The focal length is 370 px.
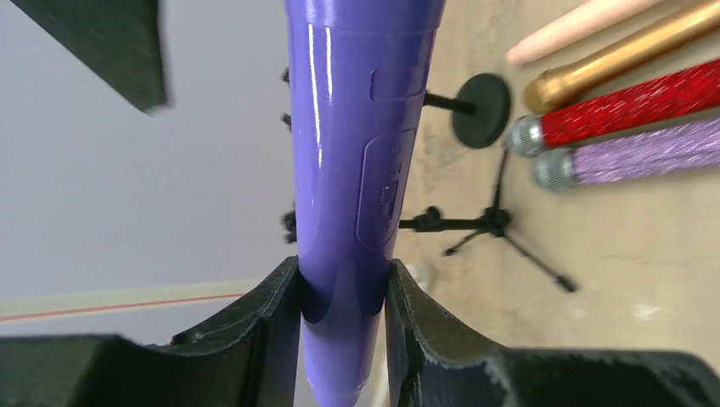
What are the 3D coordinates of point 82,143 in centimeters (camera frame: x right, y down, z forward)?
(-42.6, -9.3, 54.8)

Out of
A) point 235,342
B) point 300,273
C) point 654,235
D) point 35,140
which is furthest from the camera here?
point 35,140

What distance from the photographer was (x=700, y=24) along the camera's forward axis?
30.4cm

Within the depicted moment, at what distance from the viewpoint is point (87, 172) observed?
1.780ft

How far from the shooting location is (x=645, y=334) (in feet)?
1.158

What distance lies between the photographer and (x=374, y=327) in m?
0.137

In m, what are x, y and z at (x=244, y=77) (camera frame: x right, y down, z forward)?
(-0.226, -0.240, 0.688)

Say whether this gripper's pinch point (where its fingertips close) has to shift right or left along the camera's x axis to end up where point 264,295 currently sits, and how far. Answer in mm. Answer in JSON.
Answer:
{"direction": "left", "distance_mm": 20}

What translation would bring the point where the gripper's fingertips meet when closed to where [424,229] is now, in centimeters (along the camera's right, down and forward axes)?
(7.6, 0.4, 27.5)

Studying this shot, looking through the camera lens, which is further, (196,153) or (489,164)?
(196,153)

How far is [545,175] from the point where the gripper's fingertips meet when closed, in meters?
0.331

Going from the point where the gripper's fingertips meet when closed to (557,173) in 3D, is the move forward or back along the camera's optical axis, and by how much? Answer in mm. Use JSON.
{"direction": "forward", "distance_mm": 244}

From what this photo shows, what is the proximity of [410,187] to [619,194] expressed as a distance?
14.35 inches

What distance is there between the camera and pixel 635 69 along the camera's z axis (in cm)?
36.3

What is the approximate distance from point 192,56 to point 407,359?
712 millimetres

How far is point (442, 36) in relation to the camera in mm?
627

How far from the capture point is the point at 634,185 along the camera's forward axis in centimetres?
36.5

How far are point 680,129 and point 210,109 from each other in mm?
653

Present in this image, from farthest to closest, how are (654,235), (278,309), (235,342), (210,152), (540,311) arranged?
(210,152) → (540,311) → (654,235) → (278,309) → (235,342)

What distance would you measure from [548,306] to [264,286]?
0.431 metres

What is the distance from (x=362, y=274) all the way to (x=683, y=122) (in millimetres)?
374

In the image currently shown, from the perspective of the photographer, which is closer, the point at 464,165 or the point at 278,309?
the point at 278,309

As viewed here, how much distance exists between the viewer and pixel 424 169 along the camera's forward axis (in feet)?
2.162

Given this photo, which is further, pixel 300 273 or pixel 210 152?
pixel 210 152

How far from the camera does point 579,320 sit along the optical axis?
0.408 m

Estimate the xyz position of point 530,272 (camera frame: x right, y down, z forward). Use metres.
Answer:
(0.211, 0.086, 0.466)

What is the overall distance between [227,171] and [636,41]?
602 mm
